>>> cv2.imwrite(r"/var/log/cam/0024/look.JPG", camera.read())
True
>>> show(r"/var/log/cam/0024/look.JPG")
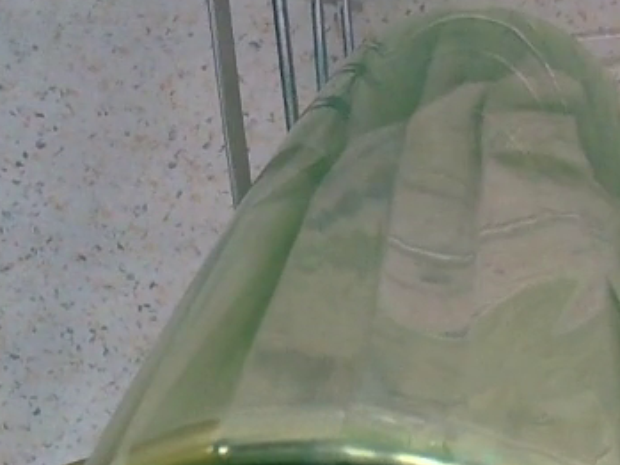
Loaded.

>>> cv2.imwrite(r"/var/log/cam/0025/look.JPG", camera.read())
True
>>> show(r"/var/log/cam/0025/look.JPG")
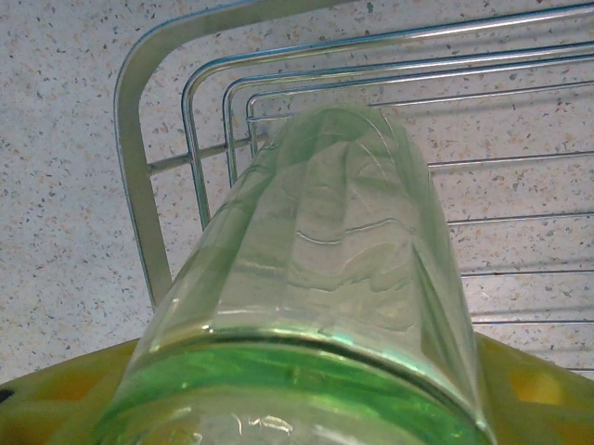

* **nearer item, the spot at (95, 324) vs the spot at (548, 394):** the spot at (548, 394)
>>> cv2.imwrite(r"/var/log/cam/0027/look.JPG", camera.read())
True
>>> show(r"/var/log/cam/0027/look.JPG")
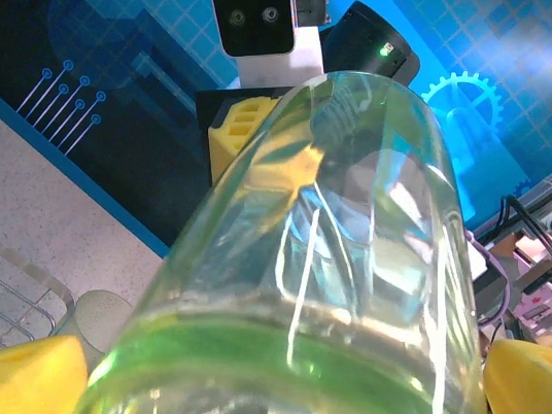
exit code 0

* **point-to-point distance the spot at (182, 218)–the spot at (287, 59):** 60 cm
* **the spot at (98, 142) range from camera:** 74 cm
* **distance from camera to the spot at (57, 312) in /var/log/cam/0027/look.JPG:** 50 cm
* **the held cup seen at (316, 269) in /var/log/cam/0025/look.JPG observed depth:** 7 cm
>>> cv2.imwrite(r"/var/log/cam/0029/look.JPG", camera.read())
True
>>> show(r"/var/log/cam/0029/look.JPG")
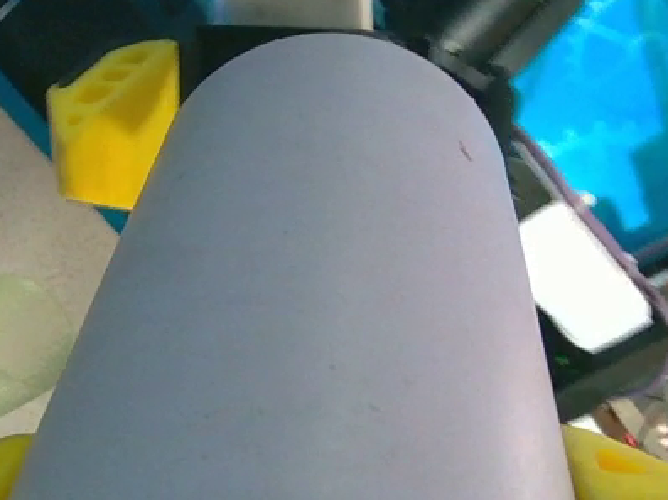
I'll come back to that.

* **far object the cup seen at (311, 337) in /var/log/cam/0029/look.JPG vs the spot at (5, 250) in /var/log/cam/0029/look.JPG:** the spot at (5, 250) in /var/log/cam/0029/look.JPG
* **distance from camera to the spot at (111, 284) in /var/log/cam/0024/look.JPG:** 29 cm
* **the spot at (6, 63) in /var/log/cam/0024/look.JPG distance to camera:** 28 cm
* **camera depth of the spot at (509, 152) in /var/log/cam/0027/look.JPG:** 72 cm
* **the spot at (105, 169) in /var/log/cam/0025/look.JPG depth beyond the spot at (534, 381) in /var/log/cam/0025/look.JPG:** 15 cm
